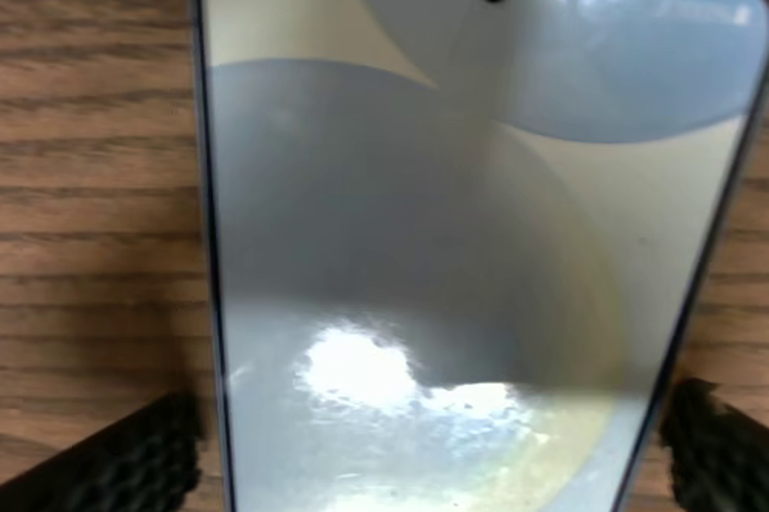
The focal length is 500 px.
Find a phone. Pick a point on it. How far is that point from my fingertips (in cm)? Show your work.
Where the fingertips would meet: pixel (411, 420), depth ≈ 9.5 cm
Phone: pixel (477, 244), depth ≈ 7.5 cm
Ahead = object depth − fingertip depth = 7.5 − 9.5 = -2.0 cm
Right of the fingertips ≈ 1.0 cm
Down from the fingertips ≈ -3.4 cm
Distance = √(ahead² + right² + down²) = √((-2.0)² + 1.0² + (-3.4)²) = 4.1 cm
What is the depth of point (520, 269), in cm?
7.8
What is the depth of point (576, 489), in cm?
9.5
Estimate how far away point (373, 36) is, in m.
0.06
